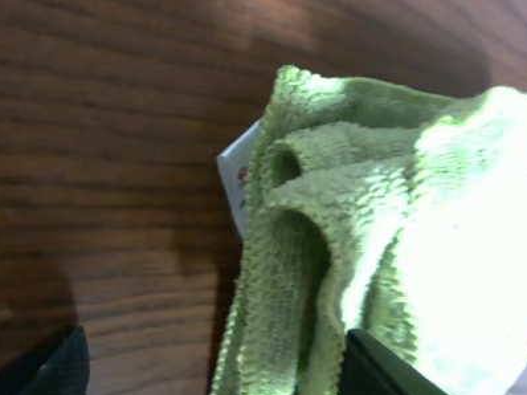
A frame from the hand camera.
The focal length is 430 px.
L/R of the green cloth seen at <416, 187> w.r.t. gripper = right
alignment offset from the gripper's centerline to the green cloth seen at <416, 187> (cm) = right 4.5, then up 3.3
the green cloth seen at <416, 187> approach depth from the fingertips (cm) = 1.3
